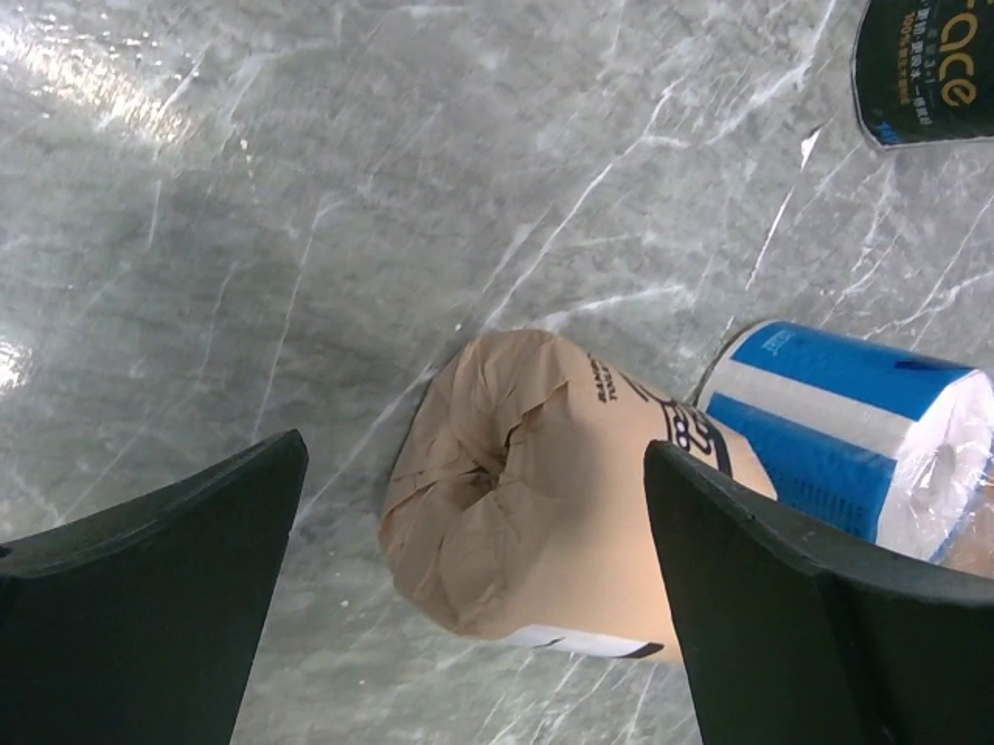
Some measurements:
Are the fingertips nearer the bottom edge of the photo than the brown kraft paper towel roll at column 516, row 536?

no

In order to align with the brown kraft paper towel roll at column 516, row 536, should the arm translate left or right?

right

